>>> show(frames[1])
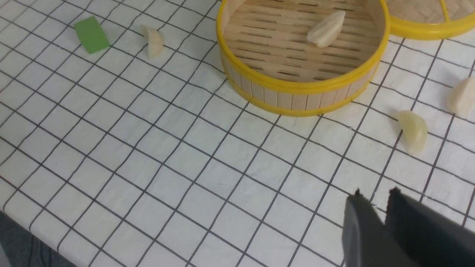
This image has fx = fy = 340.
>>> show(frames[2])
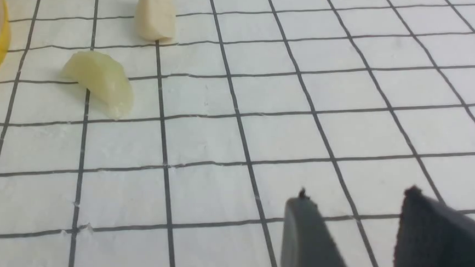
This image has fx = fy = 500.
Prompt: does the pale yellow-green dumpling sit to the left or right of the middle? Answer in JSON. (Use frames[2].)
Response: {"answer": "left"}

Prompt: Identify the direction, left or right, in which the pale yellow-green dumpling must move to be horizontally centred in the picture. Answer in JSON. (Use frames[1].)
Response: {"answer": "left"}

